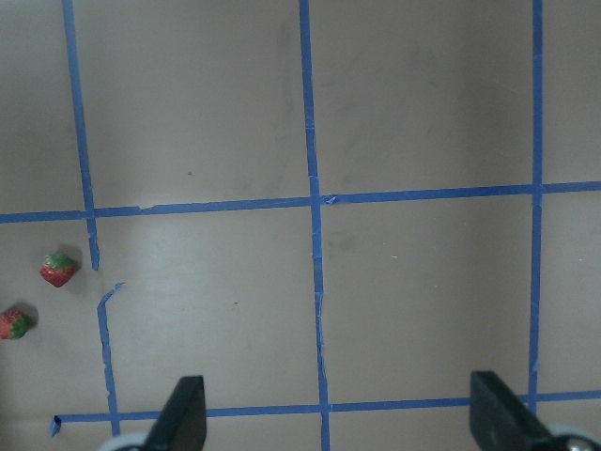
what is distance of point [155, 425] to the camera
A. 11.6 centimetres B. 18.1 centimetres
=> A
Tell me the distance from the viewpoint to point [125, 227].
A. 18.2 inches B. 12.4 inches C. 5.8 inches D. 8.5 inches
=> A
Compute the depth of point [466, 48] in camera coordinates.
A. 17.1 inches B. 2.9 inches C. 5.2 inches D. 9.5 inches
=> A
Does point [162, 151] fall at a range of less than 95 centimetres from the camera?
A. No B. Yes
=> B
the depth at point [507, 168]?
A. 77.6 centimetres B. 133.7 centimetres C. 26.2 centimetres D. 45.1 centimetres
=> D
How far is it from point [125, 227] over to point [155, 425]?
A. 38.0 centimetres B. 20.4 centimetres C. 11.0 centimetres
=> A
